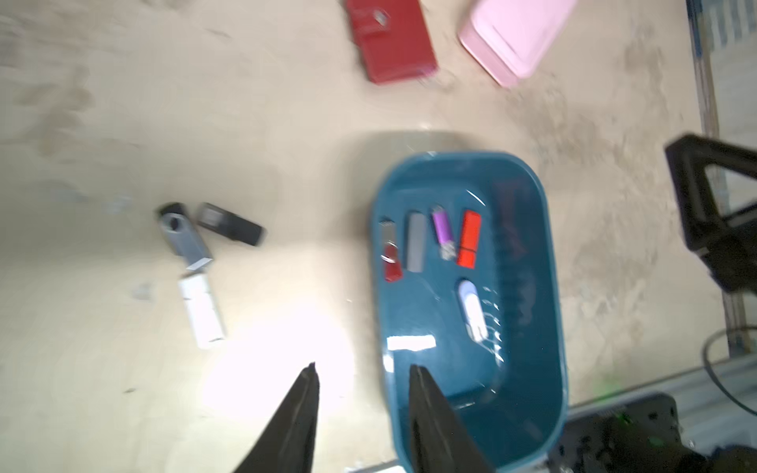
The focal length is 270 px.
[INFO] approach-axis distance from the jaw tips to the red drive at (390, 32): 0.236 m.
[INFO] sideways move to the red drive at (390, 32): 0.018 m right.
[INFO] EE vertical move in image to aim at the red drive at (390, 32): Up.
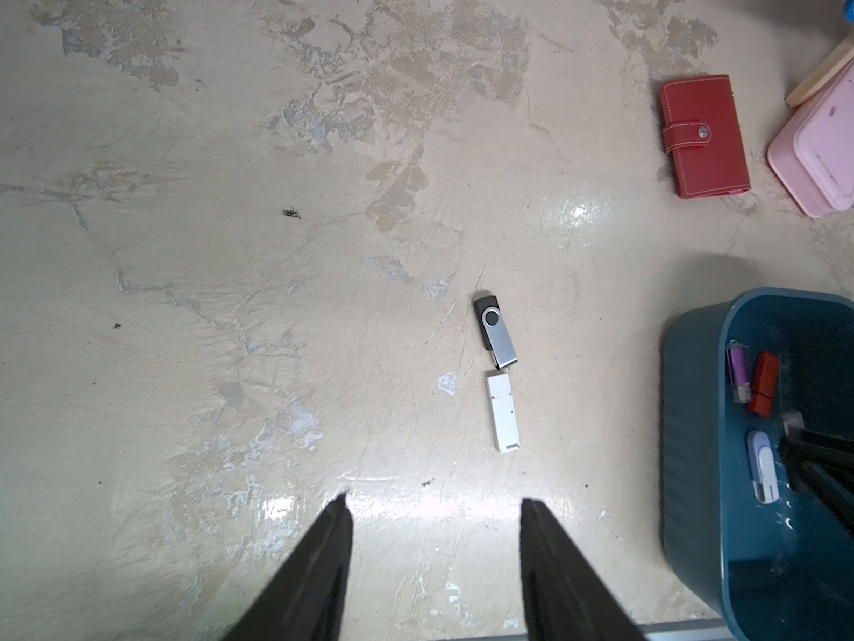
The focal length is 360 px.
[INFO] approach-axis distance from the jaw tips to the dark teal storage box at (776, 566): 0.135 m.
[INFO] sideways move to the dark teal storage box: 0.303 m right.
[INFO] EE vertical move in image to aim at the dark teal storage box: Down.
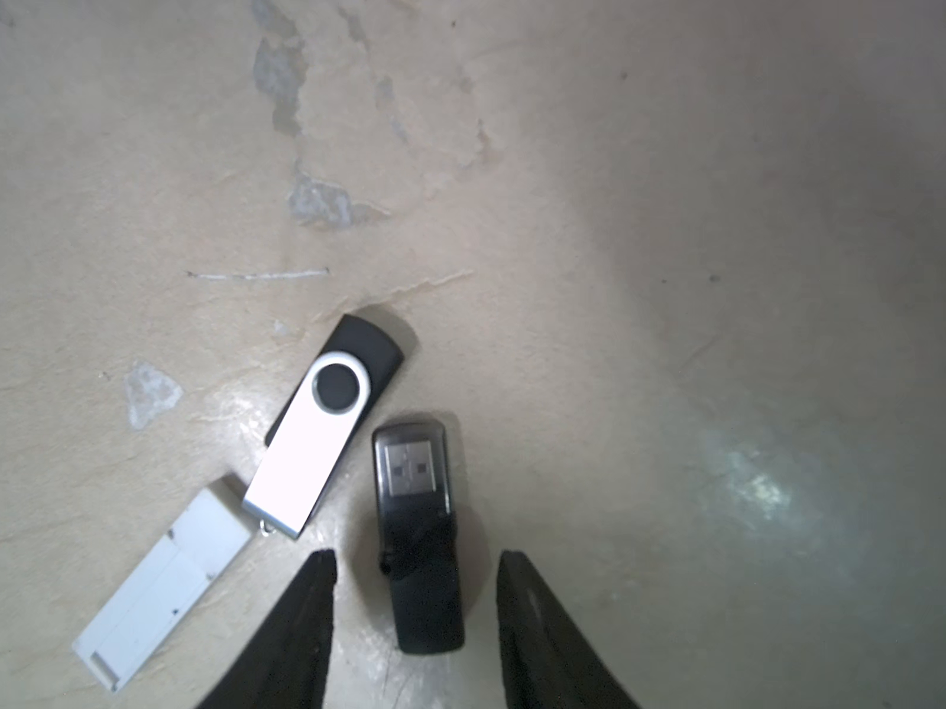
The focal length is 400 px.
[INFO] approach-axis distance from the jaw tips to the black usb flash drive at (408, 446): 0.019 m.
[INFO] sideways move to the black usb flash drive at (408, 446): 0.003 m left.
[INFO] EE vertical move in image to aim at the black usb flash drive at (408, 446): Up.
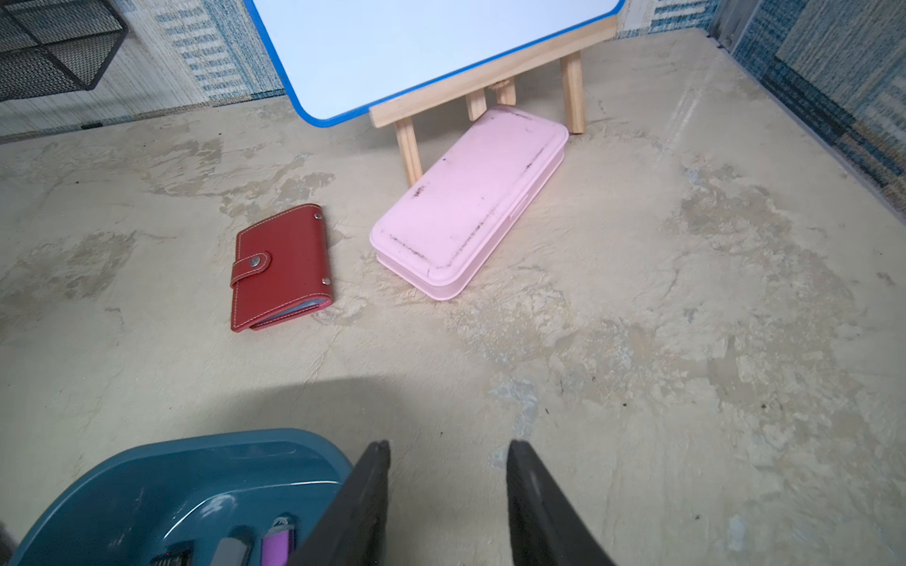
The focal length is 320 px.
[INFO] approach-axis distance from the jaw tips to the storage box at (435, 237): 0.176 m.
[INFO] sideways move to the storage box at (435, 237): 0.012 m left.
